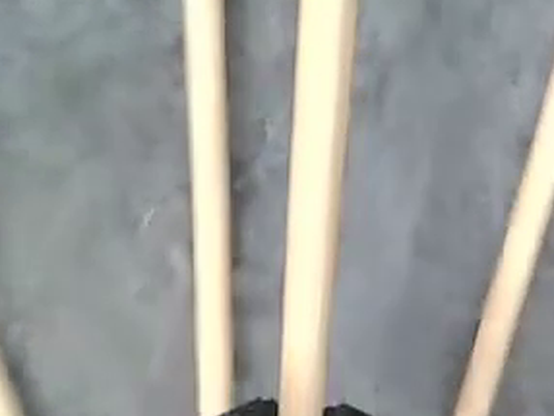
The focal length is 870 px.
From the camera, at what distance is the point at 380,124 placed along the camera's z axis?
0.144m

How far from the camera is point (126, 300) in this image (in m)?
0.151

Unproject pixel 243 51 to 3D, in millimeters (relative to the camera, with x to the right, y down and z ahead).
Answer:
(-5, -24, 141)

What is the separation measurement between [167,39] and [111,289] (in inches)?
1.67

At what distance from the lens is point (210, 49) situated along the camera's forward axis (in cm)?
13.7

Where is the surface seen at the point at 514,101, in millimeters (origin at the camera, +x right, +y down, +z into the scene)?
(39, -18, 142)

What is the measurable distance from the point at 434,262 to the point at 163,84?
5.3 cm

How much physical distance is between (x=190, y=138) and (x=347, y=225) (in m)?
0.029

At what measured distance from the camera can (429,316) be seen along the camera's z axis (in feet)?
0.494

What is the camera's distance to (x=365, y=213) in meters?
0.147

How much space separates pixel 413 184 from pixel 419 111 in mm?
12

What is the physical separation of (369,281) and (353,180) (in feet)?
0.058

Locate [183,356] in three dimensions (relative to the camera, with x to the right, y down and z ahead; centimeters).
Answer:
(-1.6, 2.6, 15.3)

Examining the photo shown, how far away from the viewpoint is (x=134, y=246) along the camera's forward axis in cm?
14.9

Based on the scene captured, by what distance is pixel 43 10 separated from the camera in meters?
0.141

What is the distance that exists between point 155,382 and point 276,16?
0.065 m

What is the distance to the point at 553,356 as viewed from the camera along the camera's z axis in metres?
0.152

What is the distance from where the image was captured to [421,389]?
6.05 inches
